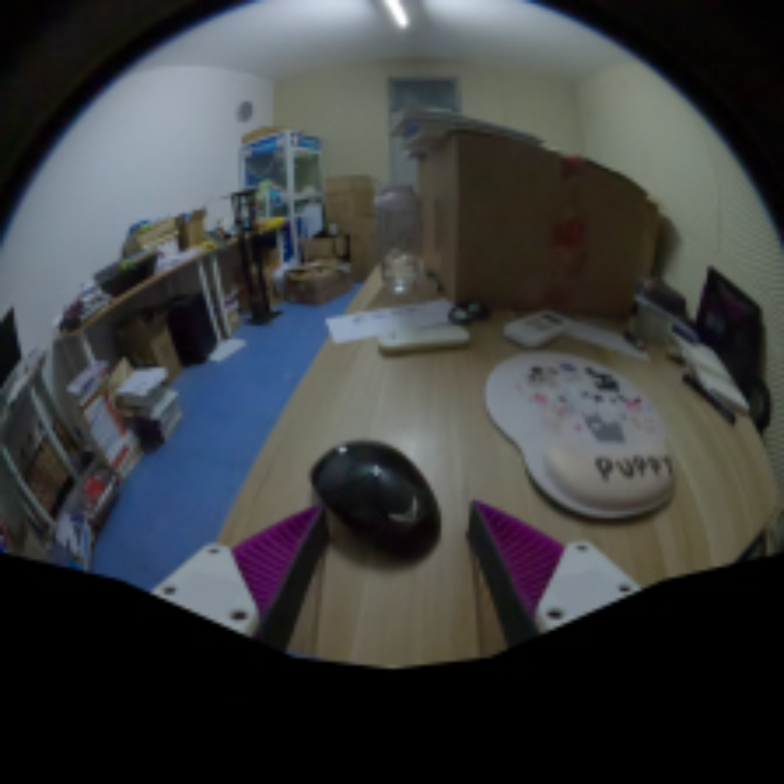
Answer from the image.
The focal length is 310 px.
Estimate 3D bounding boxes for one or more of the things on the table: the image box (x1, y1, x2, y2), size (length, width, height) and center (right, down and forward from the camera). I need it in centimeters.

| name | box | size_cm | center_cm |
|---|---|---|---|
| black computer mouse | [312, 441, 441, 556] | [9.2, 5.8, 3.5] | [-1.0, 7.2, 19.9] |

